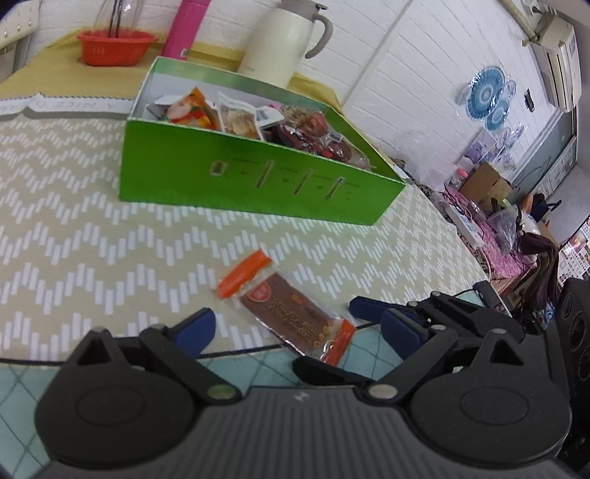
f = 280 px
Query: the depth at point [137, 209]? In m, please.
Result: Roughly 0.175 m
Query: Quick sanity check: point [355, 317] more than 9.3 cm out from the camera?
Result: Yes
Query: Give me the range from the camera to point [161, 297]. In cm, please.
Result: Roughly 14.4 cm
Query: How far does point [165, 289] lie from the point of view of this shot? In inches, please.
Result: Roughly 5.8 in
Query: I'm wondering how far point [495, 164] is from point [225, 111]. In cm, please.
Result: Roughly 185.4 cm
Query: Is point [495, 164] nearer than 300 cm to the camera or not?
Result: Yes
